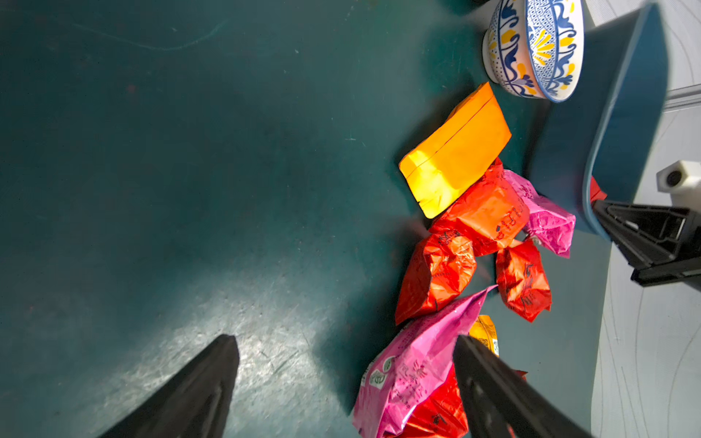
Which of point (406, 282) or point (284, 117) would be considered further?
point (406, 282)

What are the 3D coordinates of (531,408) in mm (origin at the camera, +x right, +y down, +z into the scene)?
(48, 48, 64)

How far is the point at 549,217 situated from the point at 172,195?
321 millimetres

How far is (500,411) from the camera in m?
0.075

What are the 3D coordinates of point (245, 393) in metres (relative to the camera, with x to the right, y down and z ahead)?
(-0.060, 0.099, 0.144)

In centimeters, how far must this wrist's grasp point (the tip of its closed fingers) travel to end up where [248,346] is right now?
7.9

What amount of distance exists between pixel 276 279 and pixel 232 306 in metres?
0.027

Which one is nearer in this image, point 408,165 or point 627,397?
point 408,165

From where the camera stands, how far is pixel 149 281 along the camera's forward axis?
0.388ft

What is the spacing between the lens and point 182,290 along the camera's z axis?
0.125 meters

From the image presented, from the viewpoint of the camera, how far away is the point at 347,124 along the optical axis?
0.561 ft

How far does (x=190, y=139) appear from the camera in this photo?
0.408ft

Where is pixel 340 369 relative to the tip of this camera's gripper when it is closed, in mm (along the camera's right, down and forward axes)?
(-6, 55, 82)

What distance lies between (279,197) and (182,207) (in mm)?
49

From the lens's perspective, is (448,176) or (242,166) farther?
(448,176)

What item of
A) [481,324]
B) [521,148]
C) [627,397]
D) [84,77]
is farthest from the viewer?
[627,397]

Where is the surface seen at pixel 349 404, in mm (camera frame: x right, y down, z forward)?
(0, 133, 183)

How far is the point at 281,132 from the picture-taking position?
14.8 cm

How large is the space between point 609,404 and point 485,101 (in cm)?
67.1

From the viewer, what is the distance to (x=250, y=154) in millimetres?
140

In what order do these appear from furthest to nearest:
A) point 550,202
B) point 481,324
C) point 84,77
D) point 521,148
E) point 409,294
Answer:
point 521,148 > point 550,202 > point 481,324 > point 409,294 > point 84,77

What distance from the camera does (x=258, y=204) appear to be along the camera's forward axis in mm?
143

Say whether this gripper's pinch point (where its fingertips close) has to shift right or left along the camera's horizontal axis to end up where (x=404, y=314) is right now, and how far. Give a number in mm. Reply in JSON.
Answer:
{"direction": "right", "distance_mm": 42}

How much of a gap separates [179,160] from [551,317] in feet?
1.599

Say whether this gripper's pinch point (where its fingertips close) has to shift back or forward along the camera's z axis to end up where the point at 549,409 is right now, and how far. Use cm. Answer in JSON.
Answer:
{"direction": "back", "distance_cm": 3.1}

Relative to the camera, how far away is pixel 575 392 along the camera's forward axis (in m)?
0.431

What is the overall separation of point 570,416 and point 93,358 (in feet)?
2.130
